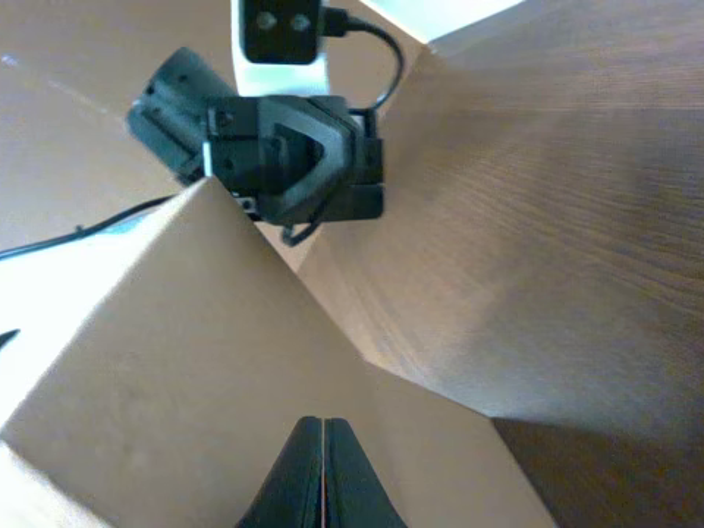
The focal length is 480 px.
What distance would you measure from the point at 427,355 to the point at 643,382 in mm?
192

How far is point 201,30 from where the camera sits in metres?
0.830

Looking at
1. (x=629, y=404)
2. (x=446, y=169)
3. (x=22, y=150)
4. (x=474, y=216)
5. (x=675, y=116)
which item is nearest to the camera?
(x=629, y=404)

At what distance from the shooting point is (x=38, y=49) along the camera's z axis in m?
0.783

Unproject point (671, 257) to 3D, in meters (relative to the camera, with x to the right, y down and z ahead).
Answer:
(0.160, -0.003, 0.247)

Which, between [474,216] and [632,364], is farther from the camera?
[474,216]

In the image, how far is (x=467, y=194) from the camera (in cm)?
47.1

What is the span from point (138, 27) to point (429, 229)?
0.660 metres

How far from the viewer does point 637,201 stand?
0.919 ft

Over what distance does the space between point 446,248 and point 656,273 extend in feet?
0.729

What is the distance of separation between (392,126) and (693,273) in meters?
0.648

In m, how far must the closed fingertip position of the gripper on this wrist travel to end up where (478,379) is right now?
0.261

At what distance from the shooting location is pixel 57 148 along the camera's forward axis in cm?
82.8

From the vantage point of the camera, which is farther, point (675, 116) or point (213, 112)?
point (675, 116)

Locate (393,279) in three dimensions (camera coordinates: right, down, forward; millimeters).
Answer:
(46, 17, 540)

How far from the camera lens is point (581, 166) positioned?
0.335 meters

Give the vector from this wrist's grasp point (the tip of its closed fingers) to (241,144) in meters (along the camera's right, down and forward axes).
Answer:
(-0.055, -0.099, 0.160)

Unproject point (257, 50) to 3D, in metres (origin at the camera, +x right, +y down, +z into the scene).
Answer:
(-0.051, -0.114, 0.251)

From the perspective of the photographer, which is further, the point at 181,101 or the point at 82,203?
the point at 82,203

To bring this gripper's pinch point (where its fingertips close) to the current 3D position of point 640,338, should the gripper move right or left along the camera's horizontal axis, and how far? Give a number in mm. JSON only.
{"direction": "right", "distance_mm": 148}

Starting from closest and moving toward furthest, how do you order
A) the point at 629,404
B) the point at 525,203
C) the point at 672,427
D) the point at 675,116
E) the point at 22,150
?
the point at 672,427, the point at 629,404, the point at 675,116, the point at 525,203, the point at 22,150

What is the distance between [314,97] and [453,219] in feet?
0.870

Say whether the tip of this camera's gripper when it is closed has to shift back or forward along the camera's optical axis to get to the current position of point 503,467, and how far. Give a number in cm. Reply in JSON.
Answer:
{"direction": "forward", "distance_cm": 16.4}

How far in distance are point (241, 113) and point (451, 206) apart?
0.293 m

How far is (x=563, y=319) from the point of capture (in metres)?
0.291

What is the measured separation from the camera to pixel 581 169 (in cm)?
33.4

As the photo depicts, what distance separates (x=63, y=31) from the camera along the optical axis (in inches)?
30.87
